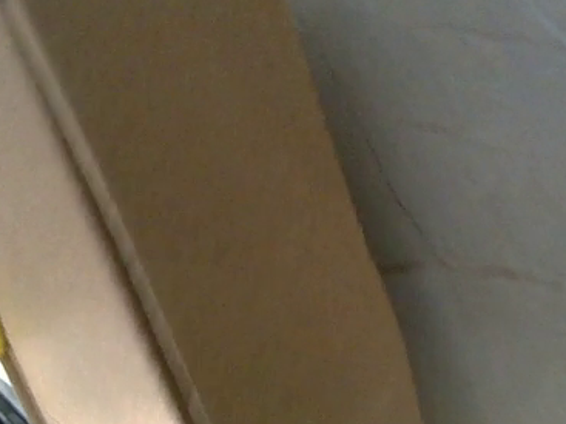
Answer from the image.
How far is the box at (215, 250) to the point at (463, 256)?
Approx. 0.049 m.
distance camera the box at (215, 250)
Approx. 0.094 m.
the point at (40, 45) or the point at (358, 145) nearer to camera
The point at (40, 45).
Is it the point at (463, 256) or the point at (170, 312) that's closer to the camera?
The point at (170, 312).
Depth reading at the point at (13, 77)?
Approx. 0.089 m.
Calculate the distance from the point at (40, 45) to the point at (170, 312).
Approx. 0.040 m.
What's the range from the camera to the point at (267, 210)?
Approx. 0.099 m.
